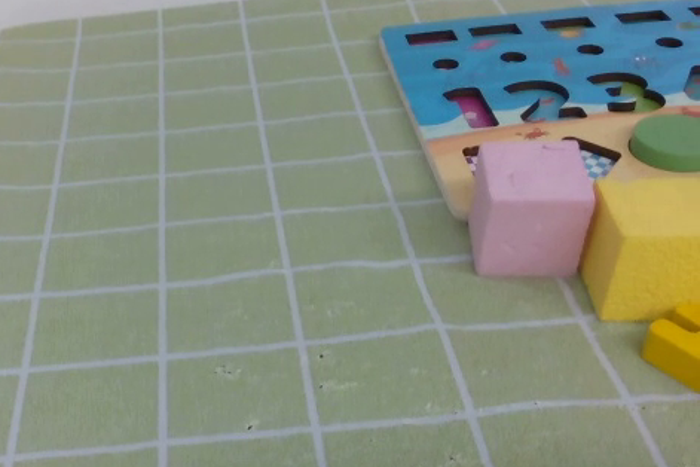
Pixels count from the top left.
Operator: teleop here, will the pink block seen at (532, 204) fit between the pads at 3 centimetres open?
(A) Yes
(B) No
Robot: (B)
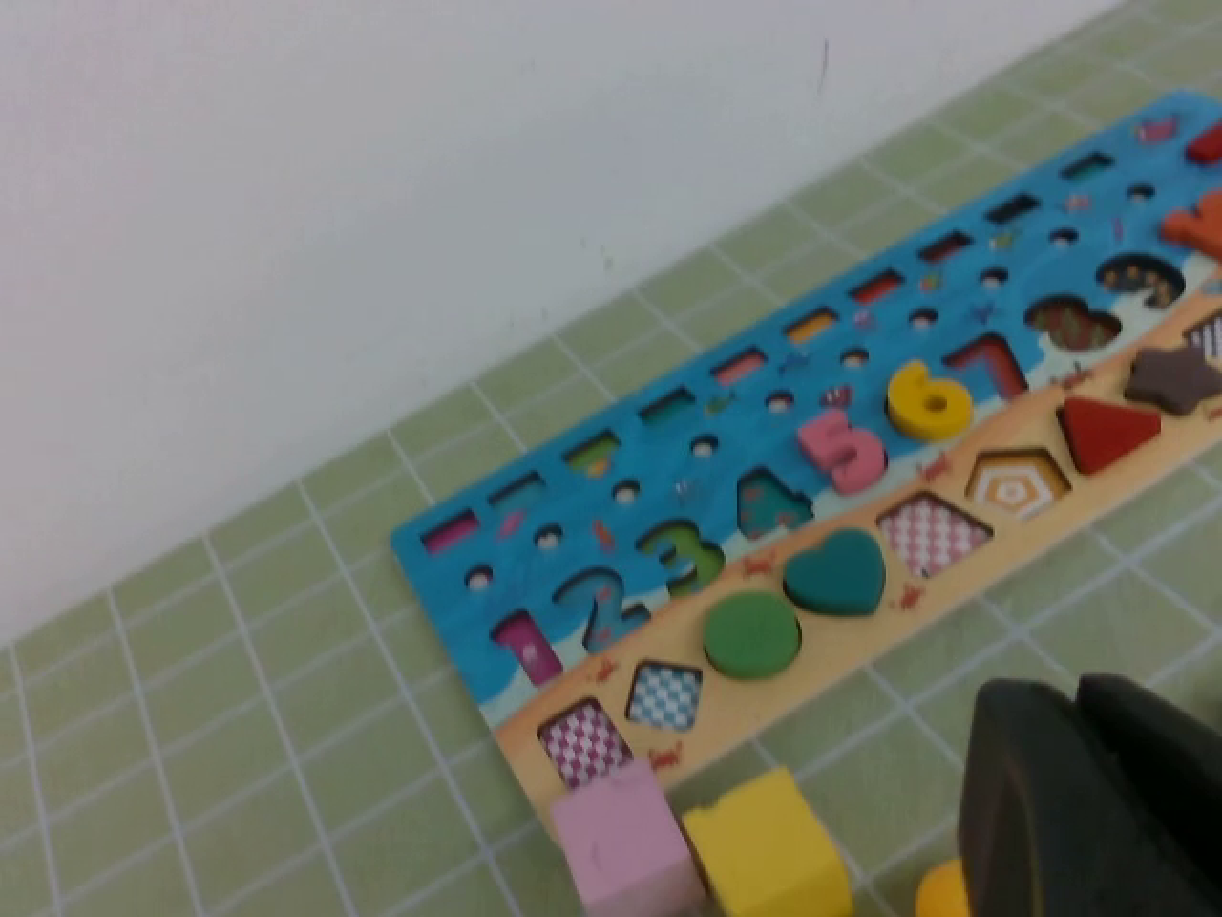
Operator: teleop here, will the green circle seen at (753, 635) fit between the pads at 7.6 centimetres open?
(A) Yes
(B) No
Robot: (A)
